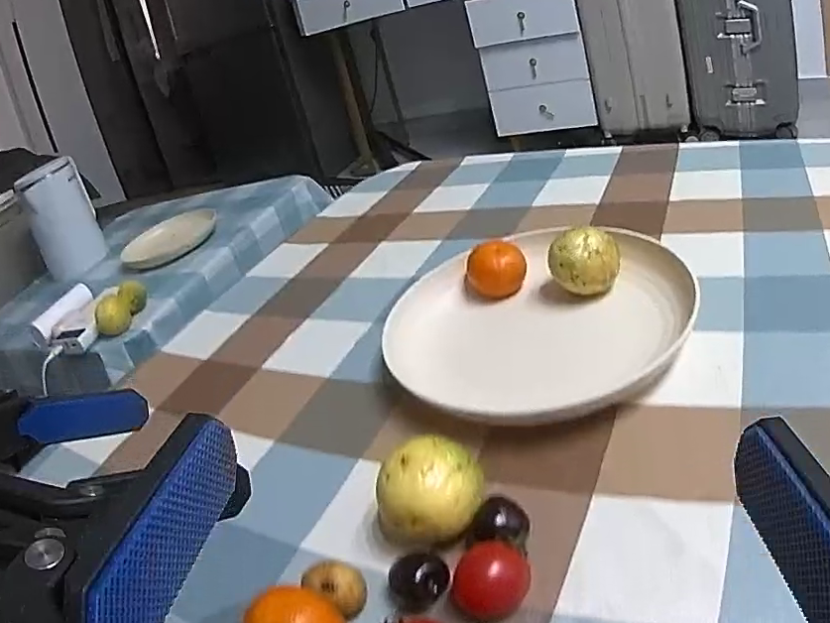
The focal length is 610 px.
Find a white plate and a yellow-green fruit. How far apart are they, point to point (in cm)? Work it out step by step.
White plate: at (189, 229), depth ≈ 101.2 cm
Yellow-green fruit: at (586, 261), depth ≈ 38.9 cm
Gap in the image plane ≈ 60.1 cm
Depth gap = 101.2 − 38.9 = 62.3 cm
Total distance = √(gap in the image plane² + depth gap²) = √(60.1² + 62.3²) = 86.6 cm
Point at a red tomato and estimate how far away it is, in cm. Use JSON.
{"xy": [493, 574], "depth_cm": 21.3}
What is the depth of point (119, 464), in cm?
35.1
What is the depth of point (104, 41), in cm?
244.5
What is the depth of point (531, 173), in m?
0.664
